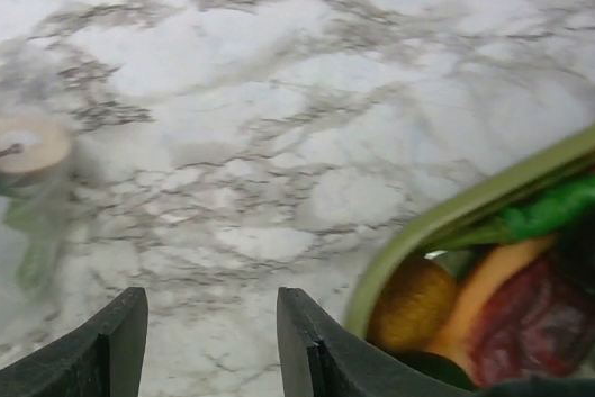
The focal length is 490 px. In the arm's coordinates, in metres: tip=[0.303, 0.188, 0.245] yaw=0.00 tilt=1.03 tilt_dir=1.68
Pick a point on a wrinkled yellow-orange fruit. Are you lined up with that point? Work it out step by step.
Wrinkled yellow-orange fruit: at (418, 295)
Going straight down, the gripper lands at: (278, 302)
Offset right in the image ≈ 0.089 m
Offset up in the image ≈ 0.003 m
Image right, in the arm's axes = (cos(yaw), sin(yaw)) = (cos(0.00), sin(0.00)) = (1.000, 0.000)
Image up, in the arm's axes = (-sin(yaw), cos(yaw)) = (0.000, 1.000)
Move = offset right · image right + offset up · image up = 0.089 · (1.000, 0.000) + 0.003 · (0.000, 1.000) = (0.089, 0.003) m
New position = tip + move = (0.303, 0.188) + (0.089, 0.003) = (0.392, 0.191) m
Distance to move = √(0.089² + 0.003²) = 0.089 m
Lined up (within 0.02 m)? 0.089 ≥ 0.02, so no
